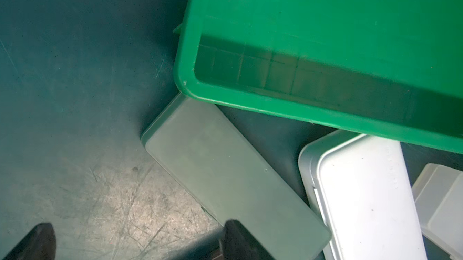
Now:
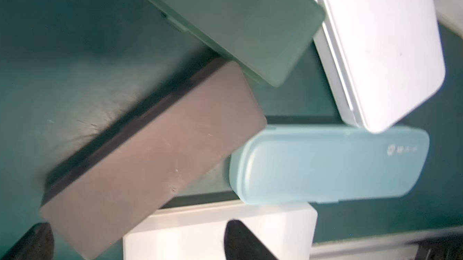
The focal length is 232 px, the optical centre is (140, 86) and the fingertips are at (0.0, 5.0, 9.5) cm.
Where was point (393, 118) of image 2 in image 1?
out of view
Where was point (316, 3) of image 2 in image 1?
[324, 224]
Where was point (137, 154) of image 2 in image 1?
out of view
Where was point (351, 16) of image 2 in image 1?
[353, 241]
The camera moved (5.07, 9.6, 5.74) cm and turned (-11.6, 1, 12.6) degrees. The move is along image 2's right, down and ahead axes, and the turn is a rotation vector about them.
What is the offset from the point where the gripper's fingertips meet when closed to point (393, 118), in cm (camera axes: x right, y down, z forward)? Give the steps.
In image 1: out of view, so can't triangulate
Depth by eye: about 21.3 cm
Right of the camera: about 23.4 cm
Down from the camera: about 2.7 cm
From the fingertips = (right, down, depth) - fingertips = (23.4, 2.7, 21.3) - (0.0, 5.0, 9.5) = (23.4, -2.3, 11.8) cm
Between the fingers? no
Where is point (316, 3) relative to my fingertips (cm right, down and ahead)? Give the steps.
In image 1: (324, 224)
Lens distortion: small, but non-square pixels can throw off triangulation
Depth by eye: about 17.6 cm
Right of the camera: about 13.4 cm
Down from the camera: about -6.0 cm
From the fingertips = (right, down, depth) - fingertips = (13.4, -6.0, 17.6) - (0.0, 5.0, 9.5) = (13.4, -11.0, 8.1) cm
Between the fingers? no
